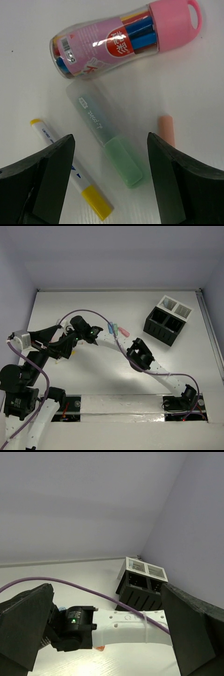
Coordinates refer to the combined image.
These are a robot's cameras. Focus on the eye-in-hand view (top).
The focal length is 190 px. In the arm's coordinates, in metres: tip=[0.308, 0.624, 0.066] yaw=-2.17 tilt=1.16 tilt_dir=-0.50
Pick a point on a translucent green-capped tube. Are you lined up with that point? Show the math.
Translucent green-capped tube: at (104, 140)
Going straight down, the gripper lands at: (115, 140)
Gap right in the picture ≈ -0.009 m
Gap up in the picture ≈ 0.000 m
Picture right, in the arm's axes = (cos(yaw), sin(yaw)) = (cos(-2.17), sin(-2.17)) = (-0.564, -0.826)
Picture up, in the arm's axes = (-sin(yaw), cos(yaw)) = (0.826, -0.564)
Move = gap right × picture right + gap up × picture up = -0.009 × (-0.564, -0.826) + 0.000 × (0.826, -0.564) = (0.005, 0.007) m
Goal = tip + move = (0.308, 0.624) + (0.005, 0.007) = (0.313, 0.631) m
Length of the move = √(0.005² + 0.007²) = 0.009 m
Lined up (within 0.02 m)? 0.009 < 0.02, so yes
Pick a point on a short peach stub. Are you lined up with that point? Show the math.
Short peach stub: at (166, 130)
Going straight down, the gripper lands at: (115, 140)
Gap right in the picture ≈ 0.046 m
Gap up in the picture ≈ 0.007 m
Picture right, in the arm's axes = (cos(yaw), sin(yaw)) = (cos(-2.17), sin(-2.17)) = (-0.564, -0.826)
Picture up, in the arm's axes = (-sin(yaw), cos(yaw)) = (0.826, -0.564)
Move = gap right × picture right + gap up × picture up = 0.046 × (-0.564, -0.826) + 0.007 × (0.826, -0.564) = (-0.020, -0.042) m
Goal = tip + move = (0.308, 0.624) + (-0.020, -0.042) = (0.288, 0.582) m
Length of the move = √((-0.020)² + (-0.042)²) = 0.047 m
Lined up (within 0.02 m)? 0.047 ≥ 0.02, so no
